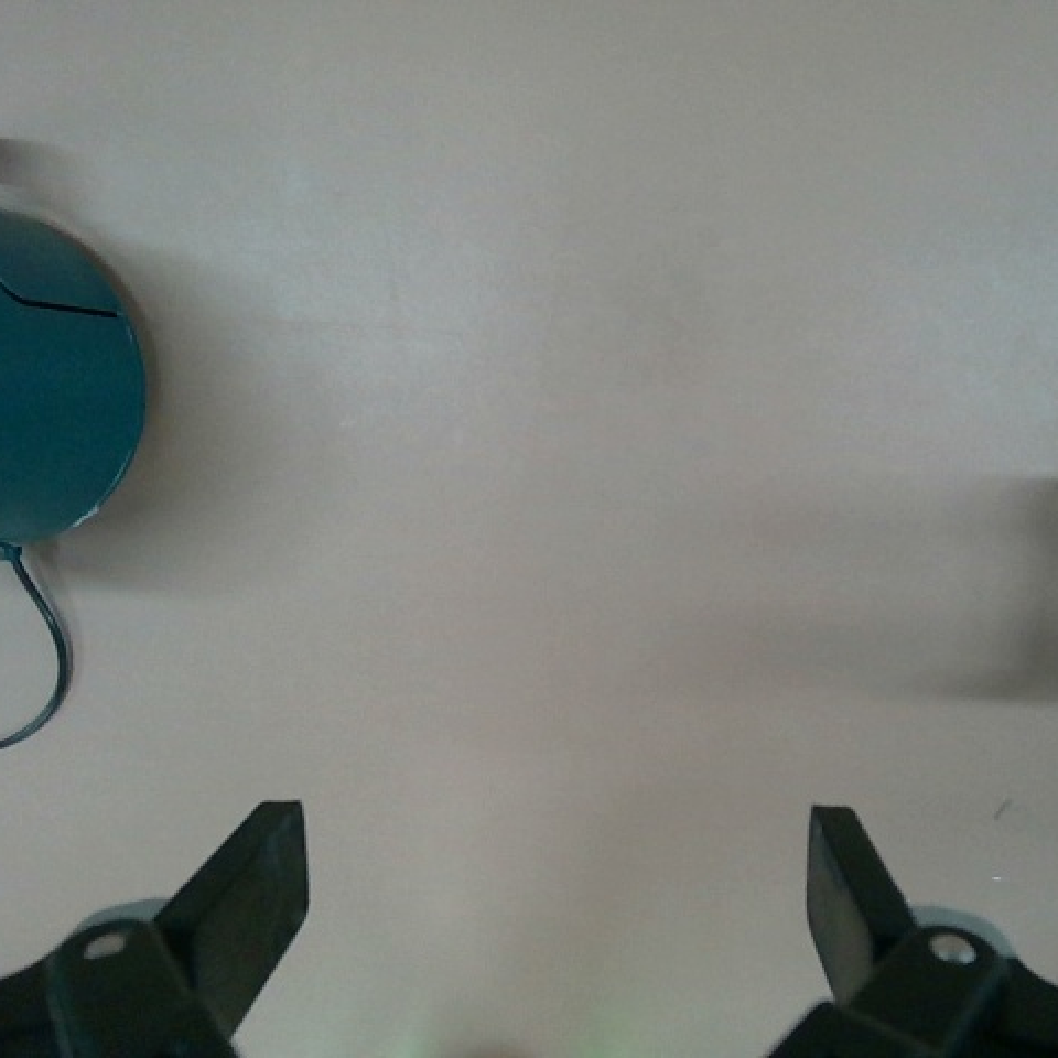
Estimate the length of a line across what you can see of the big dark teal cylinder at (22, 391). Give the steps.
True span ~ 20.5 cm
Endpoints: (22, 217), (22, 543)
Span in the image = 543 - 217 = 326 px
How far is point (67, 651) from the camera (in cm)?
62.6
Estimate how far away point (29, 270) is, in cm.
49.9
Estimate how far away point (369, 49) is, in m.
0.564
